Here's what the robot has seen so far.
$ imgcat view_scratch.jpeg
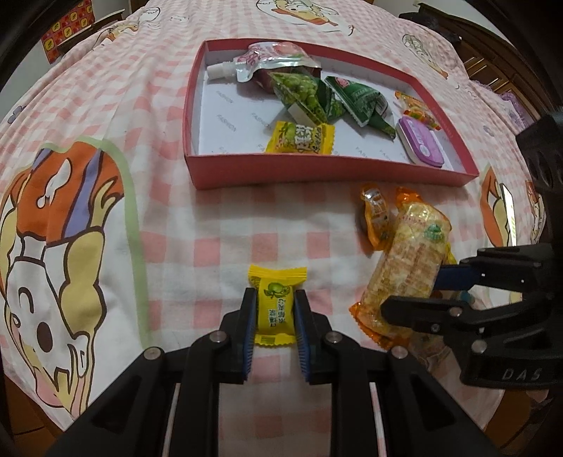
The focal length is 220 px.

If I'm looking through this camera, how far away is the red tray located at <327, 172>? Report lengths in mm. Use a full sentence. In camera coordinates, the red tray located at <327, 172> has a depth of 124 mm.
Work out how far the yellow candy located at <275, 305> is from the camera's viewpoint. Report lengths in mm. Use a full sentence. The distance from the camera to the yellow candy located at <275, 305> is 108 mm.
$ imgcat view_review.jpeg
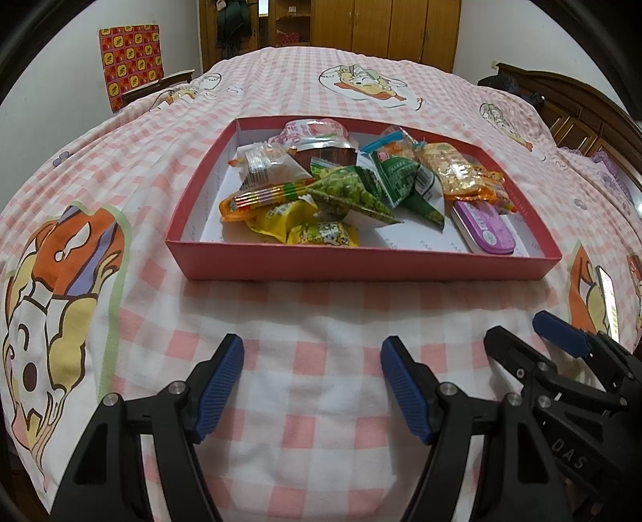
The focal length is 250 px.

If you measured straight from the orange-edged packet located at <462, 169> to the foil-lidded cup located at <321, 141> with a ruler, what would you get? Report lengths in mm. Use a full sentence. Taking depth into account, the orange-edged packet located at <462, 169> and the foil-lidded cup located at <321, 141> are 123 mm apart.
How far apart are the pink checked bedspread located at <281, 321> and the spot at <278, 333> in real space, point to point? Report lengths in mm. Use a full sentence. The segment joining the pink checked bedspread located at <281, 321> and the spot at <278, 333> has a length of 6 mm.
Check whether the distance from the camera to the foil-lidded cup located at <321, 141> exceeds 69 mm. Yes.
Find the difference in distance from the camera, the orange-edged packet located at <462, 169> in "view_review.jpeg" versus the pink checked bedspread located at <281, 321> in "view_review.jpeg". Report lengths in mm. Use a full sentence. The depth of the orange-edged packet located at <462, 169> in "view_review.jpeg" exceeds that of the pink checked bedspread located at <281, 321> in "view_review.jpeg" by 46 mm.
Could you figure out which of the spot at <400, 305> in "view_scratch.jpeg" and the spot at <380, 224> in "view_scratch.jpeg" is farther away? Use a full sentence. Seen from the camera, of the spot at <400, 305> in "view_scratch.jpeg" and the spot at <380, 224> in "view_scratch.jpeg" the further one is the spot at <380, 224> in "view_scratch.jpeg".
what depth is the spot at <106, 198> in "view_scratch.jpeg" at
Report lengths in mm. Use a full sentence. The spot at <106, 198> in "view_scratch.jpeg" lies at roughly 103 mm from the camera.
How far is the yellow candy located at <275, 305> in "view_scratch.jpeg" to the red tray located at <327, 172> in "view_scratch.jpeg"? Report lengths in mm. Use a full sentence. A string stretched from the yellow candy located at <275, 305> in "view_scratch.jpeg" to the red tray located at <327, 172> in "view_scratch.jpeg" would measure 83 mm.
